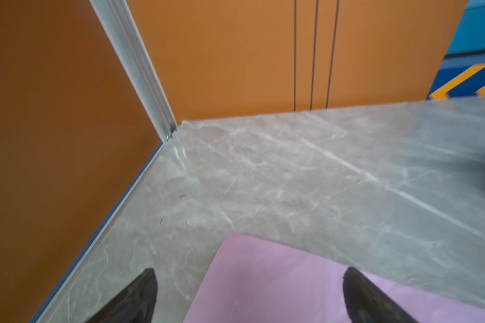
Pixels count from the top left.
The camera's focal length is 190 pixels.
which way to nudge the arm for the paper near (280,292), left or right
right
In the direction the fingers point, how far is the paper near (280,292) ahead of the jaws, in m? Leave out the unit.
0.062
